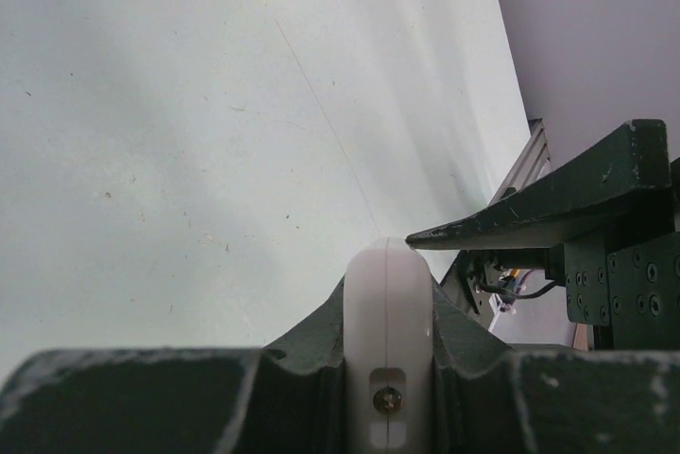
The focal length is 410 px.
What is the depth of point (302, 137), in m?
0.29
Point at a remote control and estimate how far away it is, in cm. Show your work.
Location: (386, 270)
Edge pixels: (343, 346), (433, 346)
Apparent size = 433 - 343 = 90 px
Real size ≈ 1.7 cm
Depth = focal length × real size / apparent size = 410 × 1.7 / 90 = 7.7 cm
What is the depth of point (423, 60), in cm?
42.4
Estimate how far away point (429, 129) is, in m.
0.43
